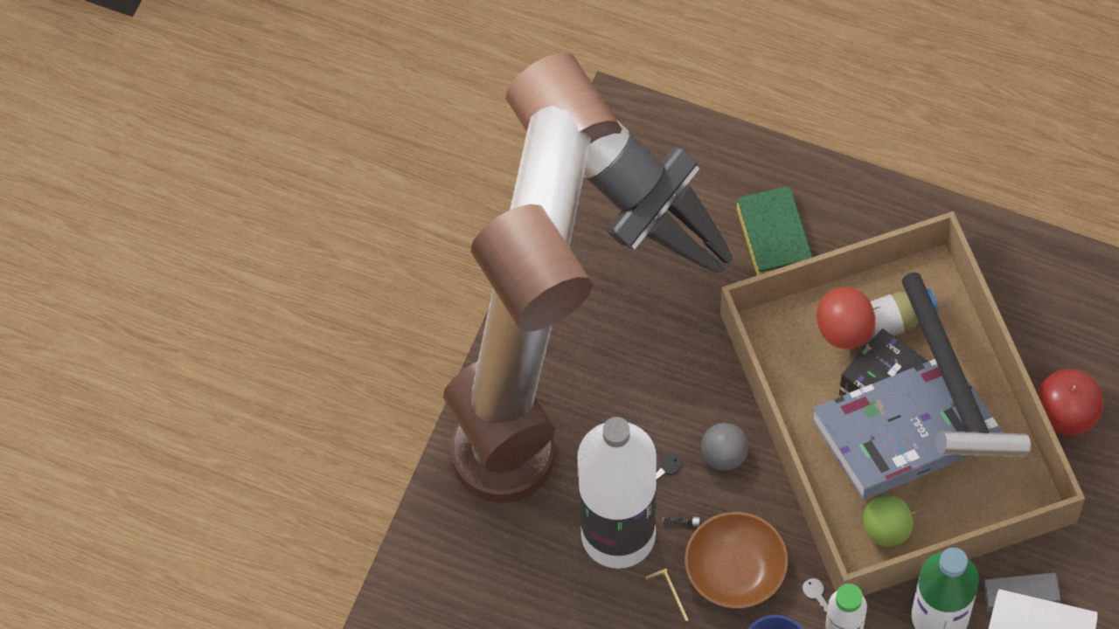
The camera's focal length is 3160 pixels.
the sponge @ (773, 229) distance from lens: 3.9 m
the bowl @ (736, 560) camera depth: 3.7 m
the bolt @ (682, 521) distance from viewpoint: 3.7 m
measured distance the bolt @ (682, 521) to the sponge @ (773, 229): 0.4 m
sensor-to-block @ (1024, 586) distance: 3.7 m
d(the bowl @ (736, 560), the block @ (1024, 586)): 0.3 m
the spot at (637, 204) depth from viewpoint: 3.6 m
